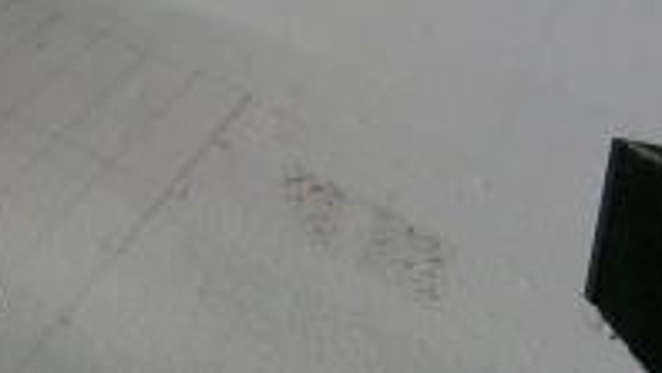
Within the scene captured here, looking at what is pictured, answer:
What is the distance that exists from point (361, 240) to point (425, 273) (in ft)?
0.060

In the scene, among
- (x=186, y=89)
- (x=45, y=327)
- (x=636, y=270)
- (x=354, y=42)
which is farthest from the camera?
(x=354, y=42)

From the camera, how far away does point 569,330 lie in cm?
19.1

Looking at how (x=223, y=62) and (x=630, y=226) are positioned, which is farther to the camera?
(x=223, y=62)

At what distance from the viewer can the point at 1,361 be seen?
15.9 cm

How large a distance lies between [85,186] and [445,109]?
115mm

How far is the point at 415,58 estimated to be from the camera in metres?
0.255

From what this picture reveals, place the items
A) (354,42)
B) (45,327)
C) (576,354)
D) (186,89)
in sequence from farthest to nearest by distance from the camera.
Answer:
(354,42) > (186,89) > (576,354) > (45,327)

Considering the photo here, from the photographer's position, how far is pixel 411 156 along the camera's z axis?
22.4cm

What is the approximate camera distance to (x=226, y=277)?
0.185 m

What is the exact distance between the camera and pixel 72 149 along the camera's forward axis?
20.5 centimetres

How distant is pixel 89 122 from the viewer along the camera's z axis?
0.213 metres

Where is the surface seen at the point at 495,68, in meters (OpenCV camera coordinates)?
(0.054, -0.040, 0.257)

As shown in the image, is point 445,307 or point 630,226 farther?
point 445,307

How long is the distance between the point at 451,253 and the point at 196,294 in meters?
0.069

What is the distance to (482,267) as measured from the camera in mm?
200

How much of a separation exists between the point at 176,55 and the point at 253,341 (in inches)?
4.26

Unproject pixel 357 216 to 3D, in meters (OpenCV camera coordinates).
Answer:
(0.006, 0.008, 0.205)

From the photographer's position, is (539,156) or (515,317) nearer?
(515,317)

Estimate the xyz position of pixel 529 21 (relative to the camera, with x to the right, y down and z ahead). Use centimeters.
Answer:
(7.1, -6.1, 27.9)

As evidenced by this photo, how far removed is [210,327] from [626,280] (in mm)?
103

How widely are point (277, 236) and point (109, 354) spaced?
2.13 inches

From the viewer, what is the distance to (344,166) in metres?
0.217
